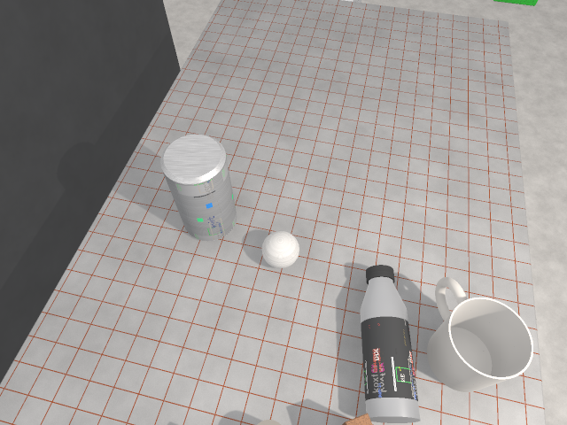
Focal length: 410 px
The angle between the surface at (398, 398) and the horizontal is 2°.
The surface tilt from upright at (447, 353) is 2°.
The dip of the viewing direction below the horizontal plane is 57°.
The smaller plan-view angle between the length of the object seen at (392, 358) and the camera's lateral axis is 88°.
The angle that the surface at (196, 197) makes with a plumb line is 0°.
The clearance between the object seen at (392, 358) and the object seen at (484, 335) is 2 centimeters.
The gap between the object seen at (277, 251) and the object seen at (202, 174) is 5 centimeters.
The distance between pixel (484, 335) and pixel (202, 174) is 33 centimeters.
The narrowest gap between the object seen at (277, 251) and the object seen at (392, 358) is 8 centimeters.
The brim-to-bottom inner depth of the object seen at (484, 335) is 7 centimeters.
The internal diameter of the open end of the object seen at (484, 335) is 7 centimeters.
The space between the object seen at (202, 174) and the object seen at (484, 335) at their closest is 24 centimeters.
